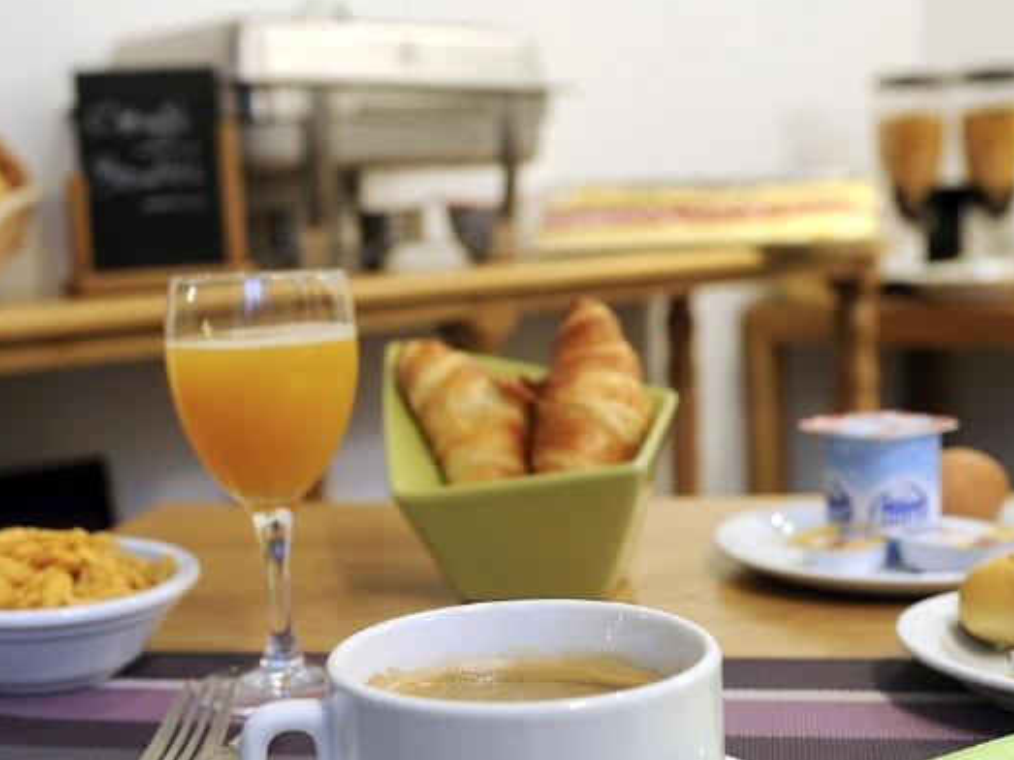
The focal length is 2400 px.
**Question:** What's the z-distance of the surface at (309, 371) from the camera?
(A) 1.712 meters
(B) 1.014 meters
(C) 2.890 meters
(D) 0.601 meters
**Answer:** (B)

**Question:** distance from the surface at (309, 371) to the wine glass at pixel (266, 417)?
(A) 0.027 meters
(B) 0.042 meters
**Answer:** (A)

**Question:** What's the distance to the wine glass from the camera position?
(A) 0.309 meters
(B) 0.558 meters
(C) 0.171 meters
(D) 1.009 meters
**Answer:** (D)

